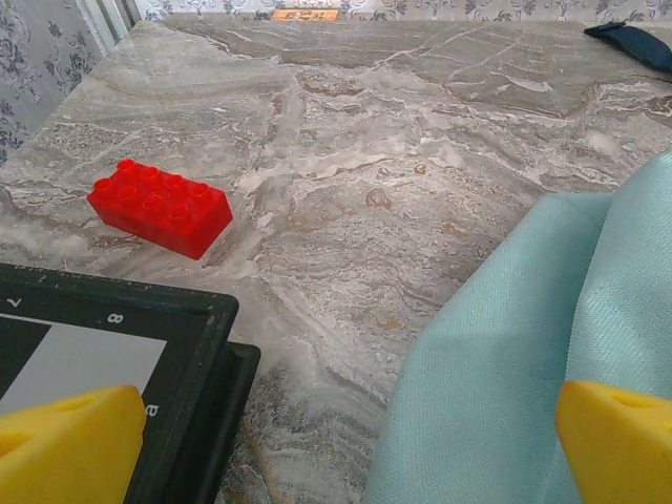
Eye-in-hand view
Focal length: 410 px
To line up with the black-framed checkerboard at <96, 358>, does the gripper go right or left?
left
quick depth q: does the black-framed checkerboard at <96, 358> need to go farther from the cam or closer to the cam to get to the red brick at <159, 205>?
farther
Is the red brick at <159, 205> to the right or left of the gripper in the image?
left
